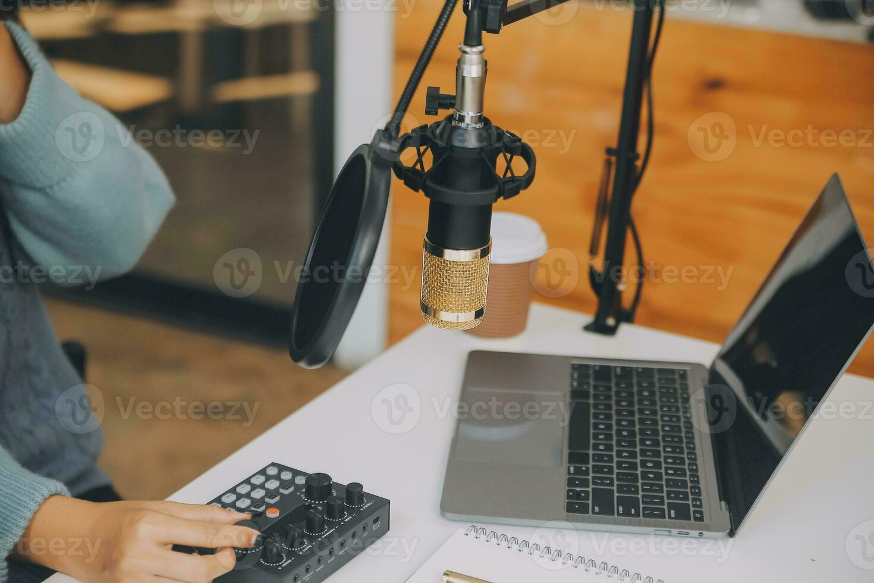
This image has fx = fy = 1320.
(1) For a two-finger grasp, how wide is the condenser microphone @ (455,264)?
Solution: 48 mm
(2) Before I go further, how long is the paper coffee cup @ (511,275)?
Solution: 130 mm
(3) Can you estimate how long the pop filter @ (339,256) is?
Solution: 161 mm
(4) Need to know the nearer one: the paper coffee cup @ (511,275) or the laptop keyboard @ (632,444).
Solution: The laptop keyboard
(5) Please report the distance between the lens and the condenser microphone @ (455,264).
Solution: 974 mm
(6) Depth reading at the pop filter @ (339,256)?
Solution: 911 mm
